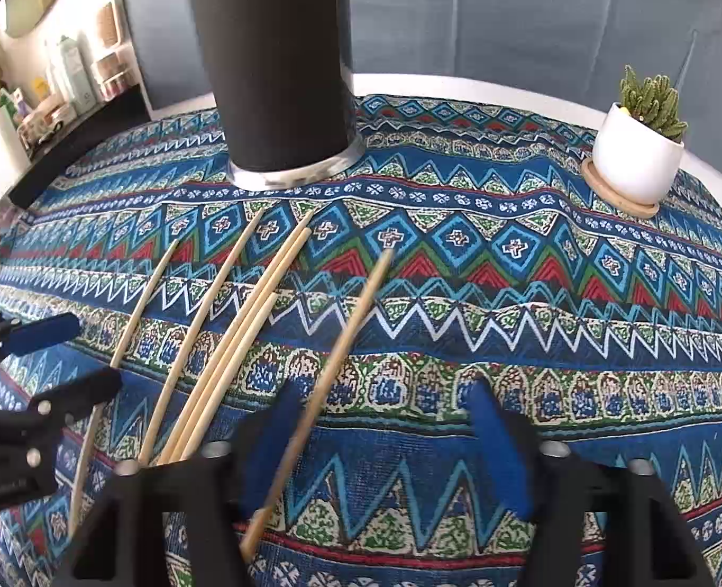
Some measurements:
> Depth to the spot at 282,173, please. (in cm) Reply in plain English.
Seen from the camera, the spot at 282,173 lies at a depth of 21.8 centimetres.
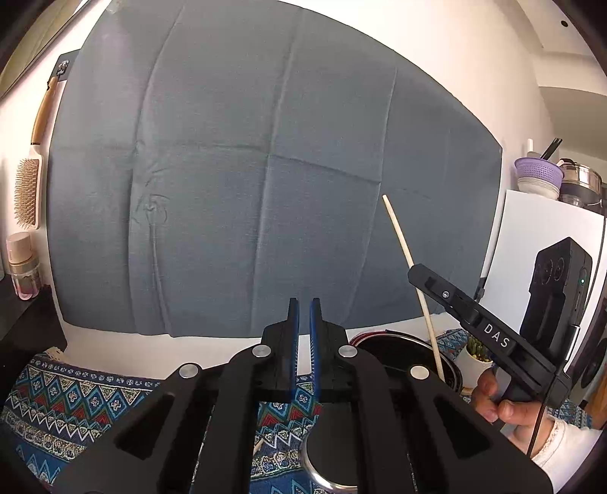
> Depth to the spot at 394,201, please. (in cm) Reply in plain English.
Seen from the camera, the spot at 394,201 lies at a depth of 41.9 centimetres.
